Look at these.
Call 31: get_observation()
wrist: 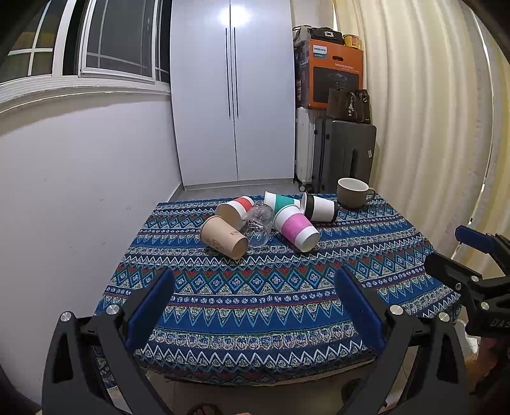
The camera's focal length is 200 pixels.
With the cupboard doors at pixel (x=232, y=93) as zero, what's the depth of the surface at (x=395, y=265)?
roughly -0.982 m
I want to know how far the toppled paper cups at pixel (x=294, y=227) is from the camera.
roughly 0.403 m
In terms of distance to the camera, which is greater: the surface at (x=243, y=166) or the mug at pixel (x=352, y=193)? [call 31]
the surface at (x=243, y=166)
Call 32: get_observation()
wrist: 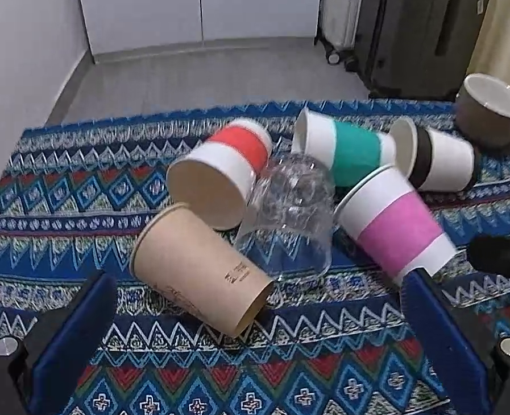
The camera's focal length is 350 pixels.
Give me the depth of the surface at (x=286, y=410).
roughly 0.217 m
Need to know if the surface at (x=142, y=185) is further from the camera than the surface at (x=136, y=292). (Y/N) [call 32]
Y
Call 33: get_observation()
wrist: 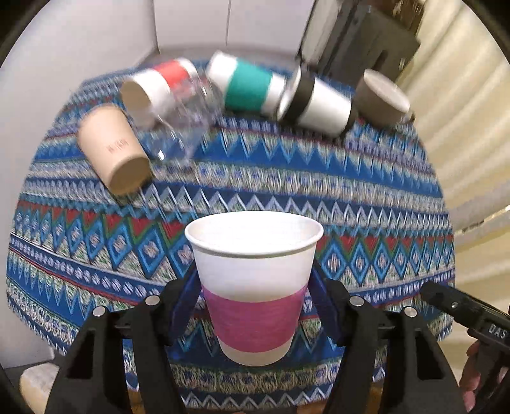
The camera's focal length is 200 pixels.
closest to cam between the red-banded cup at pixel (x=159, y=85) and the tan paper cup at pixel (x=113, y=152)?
the tan paper cup
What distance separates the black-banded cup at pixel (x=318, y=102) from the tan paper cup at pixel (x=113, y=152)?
roughly 0.203 m
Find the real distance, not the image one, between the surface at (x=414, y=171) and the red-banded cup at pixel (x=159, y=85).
roughly 0.358 m
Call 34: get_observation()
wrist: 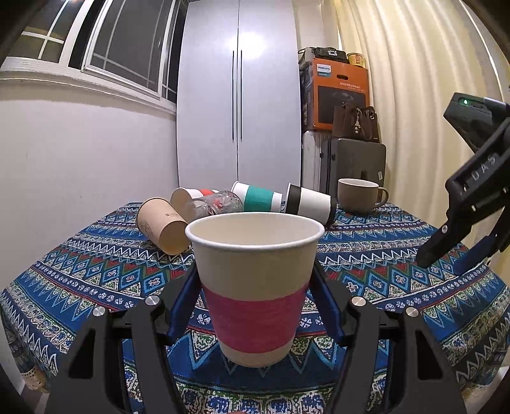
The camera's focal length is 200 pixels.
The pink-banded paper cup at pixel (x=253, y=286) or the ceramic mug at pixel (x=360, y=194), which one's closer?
the pink-banded paper cup
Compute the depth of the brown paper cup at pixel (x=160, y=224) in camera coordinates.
roughly 0.234 m
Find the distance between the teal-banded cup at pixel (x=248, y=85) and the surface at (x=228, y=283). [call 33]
roughly 0.196 m
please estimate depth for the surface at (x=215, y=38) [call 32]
roughly 1.368 m
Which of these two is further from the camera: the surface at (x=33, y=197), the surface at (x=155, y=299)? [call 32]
the surface at (x=33, y=197)
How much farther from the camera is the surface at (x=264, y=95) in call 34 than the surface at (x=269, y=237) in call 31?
0.894 m
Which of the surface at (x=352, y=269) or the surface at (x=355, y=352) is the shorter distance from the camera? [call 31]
the surface at (x=355, y=352)
